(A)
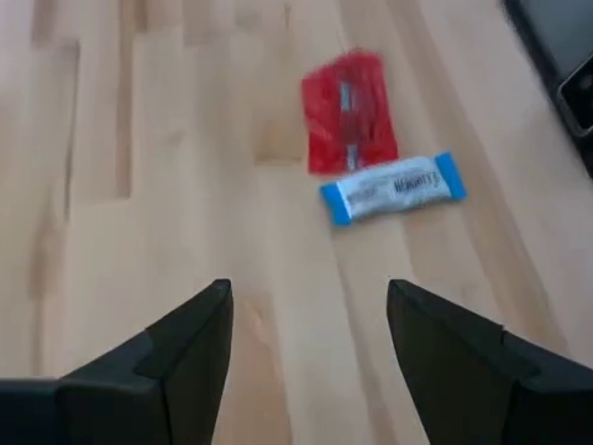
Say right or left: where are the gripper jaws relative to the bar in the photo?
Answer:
Left
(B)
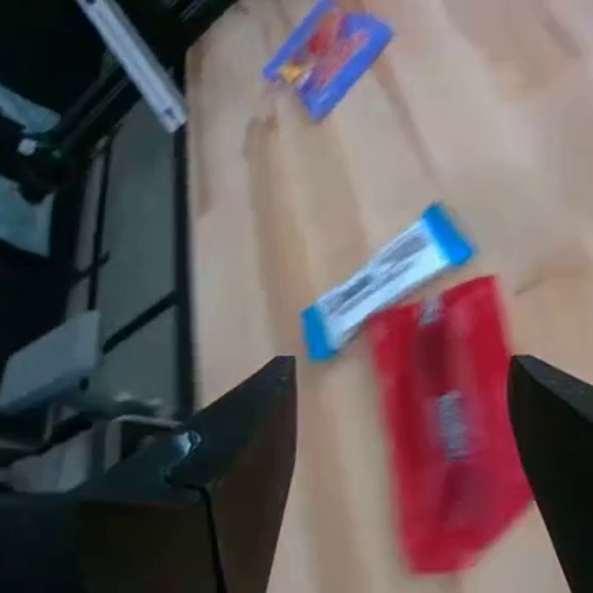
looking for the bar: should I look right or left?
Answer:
Right
